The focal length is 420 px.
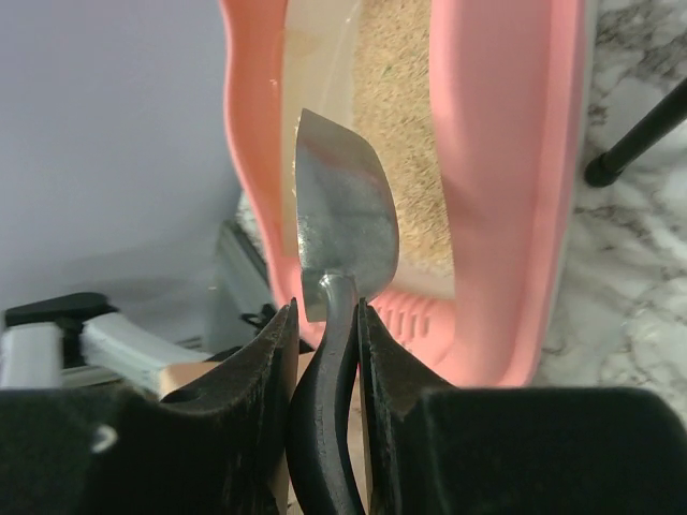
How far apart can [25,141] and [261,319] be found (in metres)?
0.37

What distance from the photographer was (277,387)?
97 millimetres

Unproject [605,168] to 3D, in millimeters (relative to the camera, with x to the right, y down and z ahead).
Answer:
(153, -53, 245)

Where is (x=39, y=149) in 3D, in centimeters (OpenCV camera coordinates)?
(-37.6, -13.5, 51.0)

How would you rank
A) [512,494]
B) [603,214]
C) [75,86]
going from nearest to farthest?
[512,494]
[603,214]
[75,86]

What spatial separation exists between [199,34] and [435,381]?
0.58 metres

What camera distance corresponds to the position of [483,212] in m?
0.21

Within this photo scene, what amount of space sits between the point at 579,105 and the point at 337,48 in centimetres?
28.4

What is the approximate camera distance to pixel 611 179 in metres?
0.26

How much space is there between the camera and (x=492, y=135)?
0.20 metres

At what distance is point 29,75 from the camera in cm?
46.3

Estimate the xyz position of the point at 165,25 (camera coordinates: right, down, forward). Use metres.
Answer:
(-0.218, -0.284, 0.504)

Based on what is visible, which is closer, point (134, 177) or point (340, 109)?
point (340, 109)

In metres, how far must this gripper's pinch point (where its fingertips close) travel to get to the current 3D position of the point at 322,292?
0.01

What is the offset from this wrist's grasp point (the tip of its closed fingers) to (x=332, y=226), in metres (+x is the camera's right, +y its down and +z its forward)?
(0.001, -0.032, 0.008)

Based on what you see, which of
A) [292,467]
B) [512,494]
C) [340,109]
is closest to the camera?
[512,494]

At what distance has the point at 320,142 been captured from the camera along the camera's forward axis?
0.17 meters

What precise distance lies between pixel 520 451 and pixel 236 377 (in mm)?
66

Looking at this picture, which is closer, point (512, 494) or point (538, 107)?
point (512, 494)

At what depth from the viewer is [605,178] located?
25.5 cm

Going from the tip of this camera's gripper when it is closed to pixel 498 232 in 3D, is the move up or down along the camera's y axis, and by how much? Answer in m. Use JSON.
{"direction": "up", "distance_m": 0.034}

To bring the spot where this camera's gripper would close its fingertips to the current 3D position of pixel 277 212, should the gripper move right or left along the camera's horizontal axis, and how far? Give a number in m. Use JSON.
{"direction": "left", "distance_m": 0.060}

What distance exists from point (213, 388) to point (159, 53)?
22.10 inches

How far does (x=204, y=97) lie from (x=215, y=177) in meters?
0.13

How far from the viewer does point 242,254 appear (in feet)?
2.27

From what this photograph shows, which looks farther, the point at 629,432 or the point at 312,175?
the point at 312,175

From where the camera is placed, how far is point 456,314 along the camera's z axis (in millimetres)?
240
